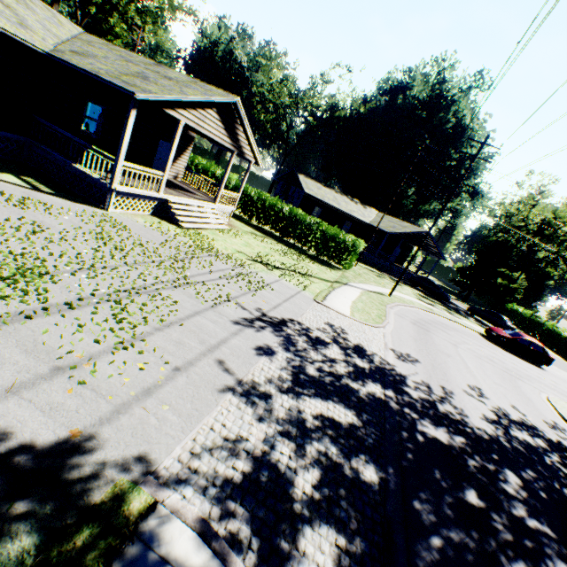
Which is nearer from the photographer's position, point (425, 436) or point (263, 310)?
point (425, 436)

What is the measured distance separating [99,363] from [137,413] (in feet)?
3.90

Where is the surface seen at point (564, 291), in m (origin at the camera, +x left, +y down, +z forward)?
(-70.32, 2.10, 70.88)

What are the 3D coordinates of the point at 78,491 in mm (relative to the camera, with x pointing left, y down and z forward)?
(2257, 2286, 3119)

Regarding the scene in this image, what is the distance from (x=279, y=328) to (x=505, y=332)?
2404cm

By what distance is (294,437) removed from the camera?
505 cm

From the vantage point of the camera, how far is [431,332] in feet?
55.9

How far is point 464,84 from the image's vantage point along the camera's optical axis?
4547 cm

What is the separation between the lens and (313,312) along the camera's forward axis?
447 inches

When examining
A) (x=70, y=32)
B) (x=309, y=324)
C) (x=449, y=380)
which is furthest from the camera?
(x=70, y=32)

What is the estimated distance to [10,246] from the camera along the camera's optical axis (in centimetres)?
649

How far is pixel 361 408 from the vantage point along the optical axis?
6730mm

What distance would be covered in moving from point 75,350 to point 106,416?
58.3 inches

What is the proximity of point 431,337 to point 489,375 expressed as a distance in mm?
3059

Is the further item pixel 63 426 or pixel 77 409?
pixel 77 409

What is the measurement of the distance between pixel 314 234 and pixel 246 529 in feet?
68.1

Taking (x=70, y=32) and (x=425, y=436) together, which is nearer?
(x=425, y=436)

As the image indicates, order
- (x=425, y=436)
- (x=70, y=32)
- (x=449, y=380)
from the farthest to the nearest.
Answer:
(x=70, y=32), (x=449, y=380), (x=425, y=436)

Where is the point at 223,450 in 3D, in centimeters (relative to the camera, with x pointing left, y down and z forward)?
(90, 252, 427)

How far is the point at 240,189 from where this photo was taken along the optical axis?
65.9 ft

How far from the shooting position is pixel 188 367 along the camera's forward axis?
5570 millimetres

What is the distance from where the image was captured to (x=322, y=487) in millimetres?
4398

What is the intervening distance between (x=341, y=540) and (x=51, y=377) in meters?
4.68
